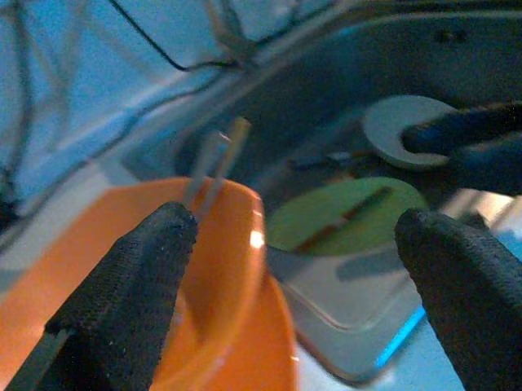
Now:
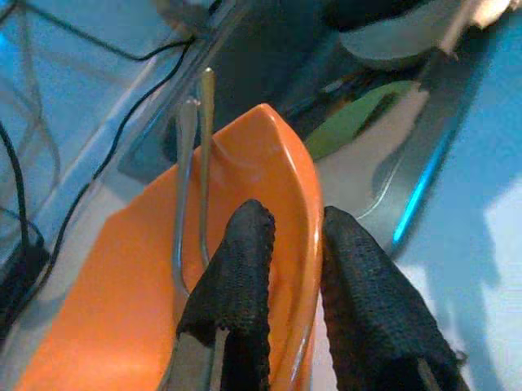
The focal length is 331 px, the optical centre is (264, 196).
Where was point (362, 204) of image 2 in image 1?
[359, 322]
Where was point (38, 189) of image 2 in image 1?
[30, 149]
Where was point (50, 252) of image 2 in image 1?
[19, 218]
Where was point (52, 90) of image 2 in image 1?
[85, 62]
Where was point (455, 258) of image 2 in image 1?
out of view
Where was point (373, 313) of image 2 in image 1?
on the gripper
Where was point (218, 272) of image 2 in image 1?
on the gripper
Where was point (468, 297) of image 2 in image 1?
out of view
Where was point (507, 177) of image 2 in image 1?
hidden
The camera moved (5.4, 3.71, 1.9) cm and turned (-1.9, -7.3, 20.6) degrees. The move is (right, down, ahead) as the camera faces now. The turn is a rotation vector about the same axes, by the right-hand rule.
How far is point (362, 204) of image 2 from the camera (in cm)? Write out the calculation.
Same point in image 1: (359, 322)
Lens distortion: small
With the camera's turn undone = (359, 322) rotated by (1.9, 7.3, -20.6) degrees = (443, 265)
Shift in x = 443 - 362 = 81 px
Pixels from centre = 443 - 264 = 179 px
Depth = (focal length * move right - pixels from centre * move ahead) / shift = (331 * 5.4 - 179 * 1.9) / 81 = (1787.4 - 340.1) / 81 = 1447.3 / 81 = 17.9 cm
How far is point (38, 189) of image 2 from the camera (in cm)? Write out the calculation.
Same point in image 1: (30, 149)
Lens distortion: small
With the camera's turn undone = (30, 149) rotated by (1.9, 7.3, -20.6) degrees = (84, 214)
Shift in x = 84 - 38 = 46 px
Pixels from centre = 84 - 264 = -180 px
Depth = (focal length * move right - pixels from centre * move ahead) / shift = (331 * 5.4 - (-180) * 1.9) / 46 = (1787.4 - (-342)) / 46 = 2129.4 / 46 = 46.3 cm
